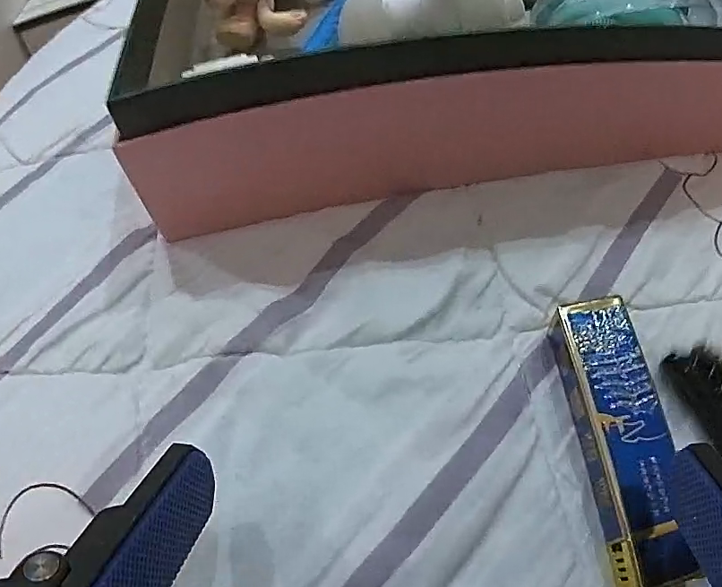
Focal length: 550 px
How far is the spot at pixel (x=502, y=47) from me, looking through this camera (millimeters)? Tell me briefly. The range from the camera to the spot at pixel (x=502, y=47) is 118 mm.
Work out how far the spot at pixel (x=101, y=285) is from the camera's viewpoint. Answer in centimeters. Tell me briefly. The spot at pixel (x=101, y=285) appears at a camera distance of 14.4 cm.
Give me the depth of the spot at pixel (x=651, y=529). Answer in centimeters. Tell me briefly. The distance between the lens and the spot at pixel (x=651, y=529) is 9.1 cm.
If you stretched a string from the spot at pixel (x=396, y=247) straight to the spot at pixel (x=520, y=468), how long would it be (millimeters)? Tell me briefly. Straight-line distance, the spot at pixel (x=396, y=247) to the spot at pixel (x=520, y=468): 64 mm.
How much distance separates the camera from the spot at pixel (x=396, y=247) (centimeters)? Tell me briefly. Relative to the camera, the spot at pixel (x=396, y=247) sits at a depth of 14.2 cm.
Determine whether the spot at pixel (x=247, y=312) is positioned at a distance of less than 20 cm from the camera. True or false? true
